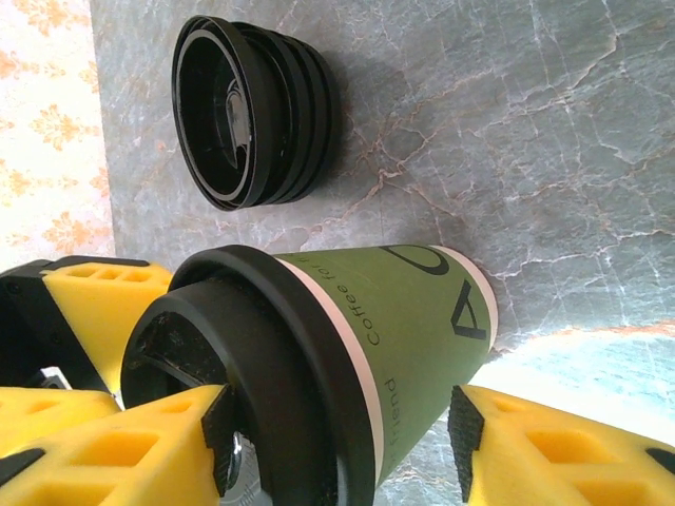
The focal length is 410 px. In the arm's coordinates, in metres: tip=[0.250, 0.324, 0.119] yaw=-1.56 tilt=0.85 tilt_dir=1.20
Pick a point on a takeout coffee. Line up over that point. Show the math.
Takeout coffee: pixel (411, 327)
Where the gripper would land: (343, 404)
Offset right in the image ~ -0.004 m
Offset up in the image ~ 0.009 m
Image right, in the arm's axes = (cos(yaw), sin(yaw)) = (cos(-1.56), sin(-1.56)) = (0.011, -1.000)
Image up, in the arm's axes = (-sin(yaw), cos(yaw)) = (1.000, 0.011)
Move = offset right * image right + offset up * image up = -0.004 * (0.011, -1.000) + 0.009 * (1.000, 0.011) = (0.009, 0.004) m
New position = tip + move = (0.250, 0.324) + (0.009, 0.004) = (0.259, 0.328) m
Length of the move = sqrt(0.009**2 + 0.004**2) = 0.010 m
Already lined up (within 0.02 m)? 0.010 < 0.02, so yes
